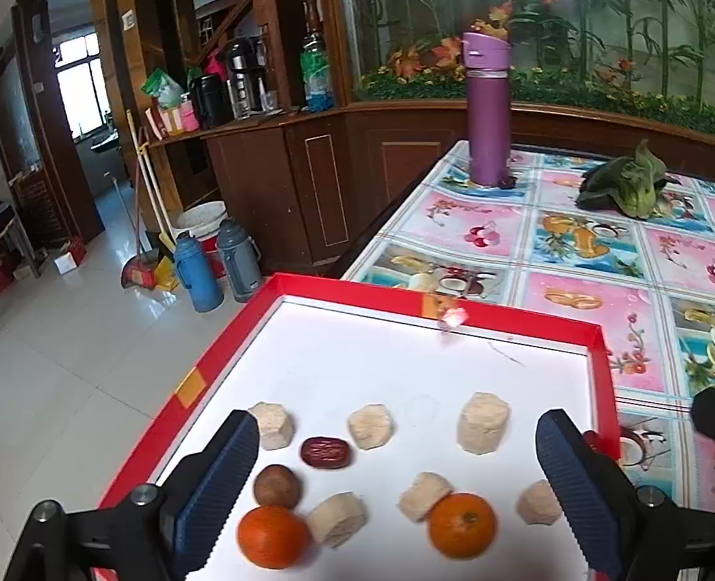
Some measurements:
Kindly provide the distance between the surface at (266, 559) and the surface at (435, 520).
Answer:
0.080 m.
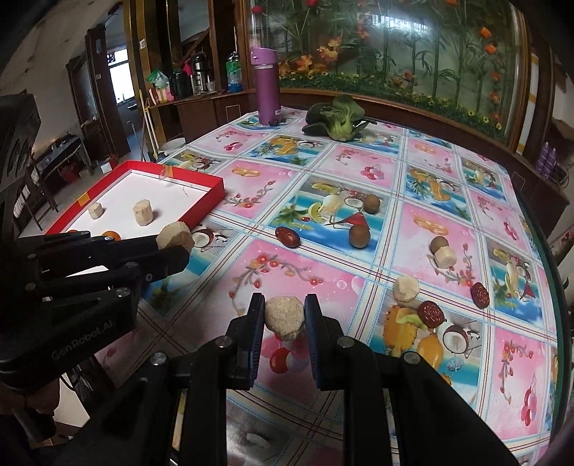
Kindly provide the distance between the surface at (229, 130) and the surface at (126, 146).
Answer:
3.543 m.
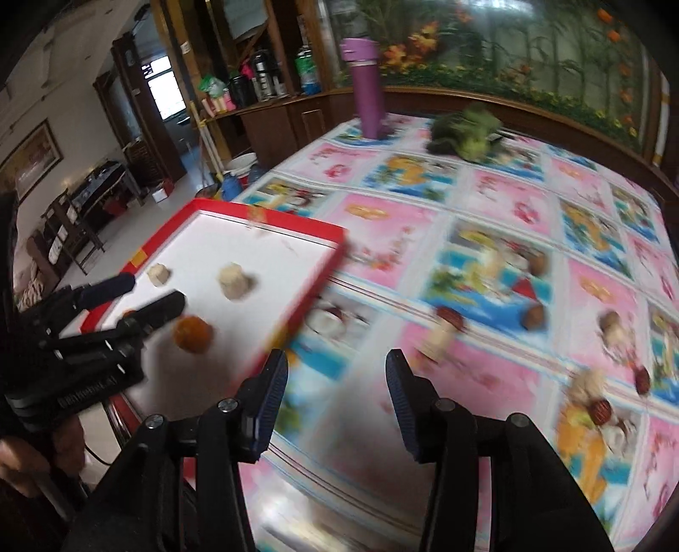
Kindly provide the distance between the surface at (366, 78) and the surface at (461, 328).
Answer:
0.461 m.
